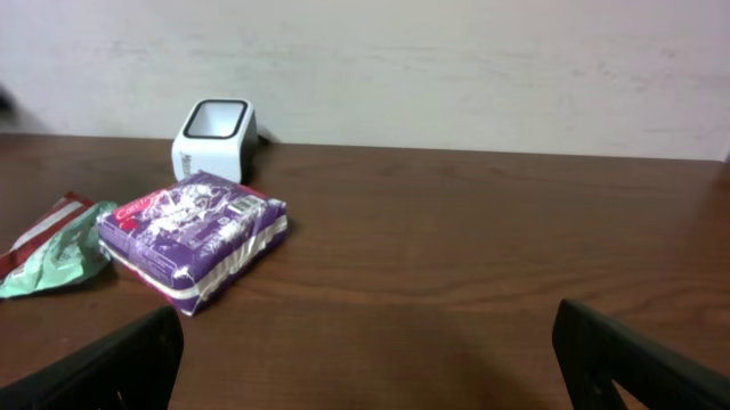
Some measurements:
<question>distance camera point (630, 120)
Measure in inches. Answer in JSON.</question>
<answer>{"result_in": 22.3}</answer>
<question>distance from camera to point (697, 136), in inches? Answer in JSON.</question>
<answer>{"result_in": 22.6}</answer>
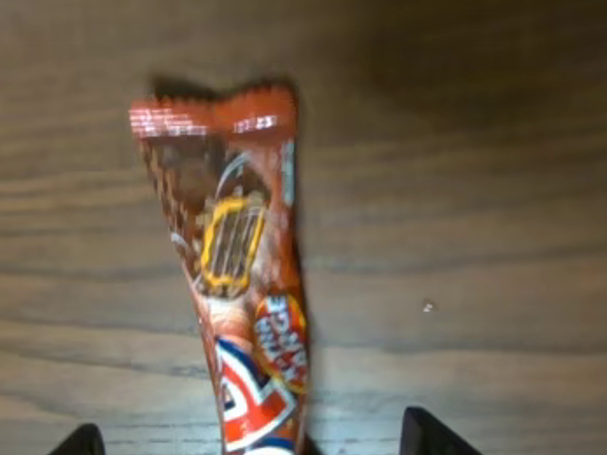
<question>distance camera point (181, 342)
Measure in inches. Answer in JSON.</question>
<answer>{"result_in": 7.6}</answer>
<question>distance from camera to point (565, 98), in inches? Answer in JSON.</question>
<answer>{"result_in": 6.9}</answer>
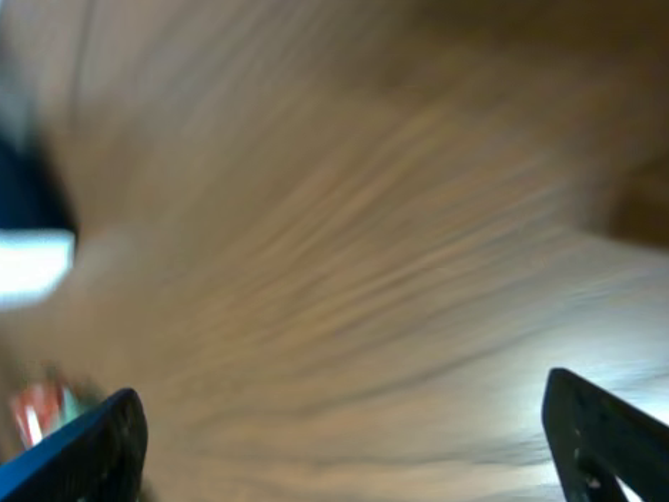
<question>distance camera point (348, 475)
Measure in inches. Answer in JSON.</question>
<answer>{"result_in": 7.8}</answer>
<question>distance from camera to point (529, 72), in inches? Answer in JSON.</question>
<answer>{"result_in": 4.8}</answer>
